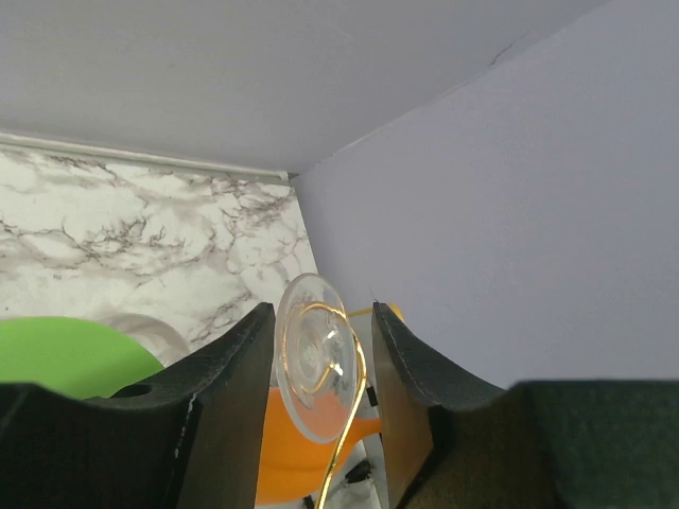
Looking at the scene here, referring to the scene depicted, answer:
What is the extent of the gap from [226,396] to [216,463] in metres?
0.012

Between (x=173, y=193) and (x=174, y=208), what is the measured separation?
0.073ft

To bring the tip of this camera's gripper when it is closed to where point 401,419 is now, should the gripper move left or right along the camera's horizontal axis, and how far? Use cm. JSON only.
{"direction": "right", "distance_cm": 1.7}

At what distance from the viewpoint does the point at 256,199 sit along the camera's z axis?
0.691 meters

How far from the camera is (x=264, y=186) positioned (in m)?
0.719

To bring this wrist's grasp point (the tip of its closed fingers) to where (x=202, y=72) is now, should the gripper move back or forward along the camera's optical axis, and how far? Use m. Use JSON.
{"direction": "forward", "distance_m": 0.282}

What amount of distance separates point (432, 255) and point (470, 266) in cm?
6.5

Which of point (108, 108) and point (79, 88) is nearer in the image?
point (79, 88)

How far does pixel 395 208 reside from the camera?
0.712 m

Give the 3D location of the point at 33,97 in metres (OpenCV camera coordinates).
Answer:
(-0.299, -0.157, 0.397)

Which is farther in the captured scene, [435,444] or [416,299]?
[416,299]

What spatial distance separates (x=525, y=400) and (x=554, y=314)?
0.617 metres

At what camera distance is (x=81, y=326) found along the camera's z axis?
12.5 cm

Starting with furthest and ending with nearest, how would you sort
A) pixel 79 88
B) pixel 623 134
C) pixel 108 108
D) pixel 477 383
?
1. pixel 623 134
2. pixel 108 108
3. pixel 79 88
4. pixel 477 383

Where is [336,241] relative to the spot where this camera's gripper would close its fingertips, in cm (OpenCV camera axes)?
(-0.5, -5.4, 63.7)

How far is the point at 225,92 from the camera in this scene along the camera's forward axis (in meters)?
0.481

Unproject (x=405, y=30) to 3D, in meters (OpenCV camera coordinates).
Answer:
(0.069, -0.254, 0.457)

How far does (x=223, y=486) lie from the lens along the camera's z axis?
8.0 cm

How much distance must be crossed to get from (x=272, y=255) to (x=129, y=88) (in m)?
0.324

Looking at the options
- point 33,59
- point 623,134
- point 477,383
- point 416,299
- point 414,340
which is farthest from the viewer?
point 416,299

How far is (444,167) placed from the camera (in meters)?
0.657

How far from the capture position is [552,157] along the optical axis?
567 mm

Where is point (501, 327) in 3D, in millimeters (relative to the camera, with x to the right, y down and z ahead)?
(237, 101, 622)

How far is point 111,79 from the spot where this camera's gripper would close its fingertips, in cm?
38.8

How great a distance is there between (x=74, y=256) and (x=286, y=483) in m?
0.341

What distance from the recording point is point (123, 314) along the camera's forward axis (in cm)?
46.1

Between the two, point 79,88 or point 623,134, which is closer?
point 79,88
